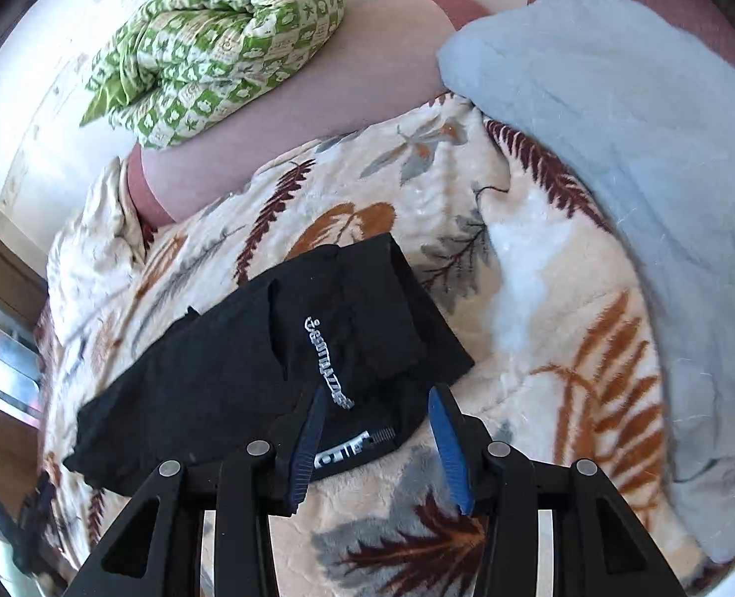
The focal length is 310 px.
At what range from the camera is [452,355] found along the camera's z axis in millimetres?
187

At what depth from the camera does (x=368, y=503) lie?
164 mm

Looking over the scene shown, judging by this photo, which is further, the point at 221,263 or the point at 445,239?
the point at 221,263

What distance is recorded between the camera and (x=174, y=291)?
37.8 cm

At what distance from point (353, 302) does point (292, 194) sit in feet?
0.806

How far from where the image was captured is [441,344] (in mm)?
192

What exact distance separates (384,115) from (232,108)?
0.247 m

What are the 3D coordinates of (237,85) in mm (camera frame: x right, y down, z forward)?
(-196, -319, 343)

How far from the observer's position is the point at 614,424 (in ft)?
0.340

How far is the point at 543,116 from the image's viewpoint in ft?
0.652

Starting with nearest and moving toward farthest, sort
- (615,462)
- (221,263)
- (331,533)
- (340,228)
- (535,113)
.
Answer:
(615,462) → (331,533) → (535,113) → (340,228) → (221,263)

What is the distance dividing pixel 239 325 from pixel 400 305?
0.126 metres

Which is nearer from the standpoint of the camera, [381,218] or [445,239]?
[445,239]

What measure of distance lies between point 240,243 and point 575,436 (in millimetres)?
394

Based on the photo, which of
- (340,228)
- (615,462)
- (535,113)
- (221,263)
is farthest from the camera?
(221,263)

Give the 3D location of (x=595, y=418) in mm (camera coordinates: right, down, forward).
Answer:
(104, 54, 103)

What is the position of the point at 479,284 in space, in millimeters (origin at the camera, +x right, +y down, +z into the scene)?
(86, -11, 223)

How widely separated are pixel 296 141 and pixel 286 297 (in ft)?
1.179

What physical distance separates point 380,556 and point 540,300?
0.183 m

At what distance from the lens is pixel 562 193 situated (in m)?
0.170

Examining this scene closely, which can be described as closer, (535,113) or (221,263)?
(535,113)

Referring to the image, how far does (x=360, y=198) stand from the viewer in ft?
1.068

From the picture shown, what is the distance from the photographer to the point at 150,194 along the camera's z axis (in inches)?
18.52
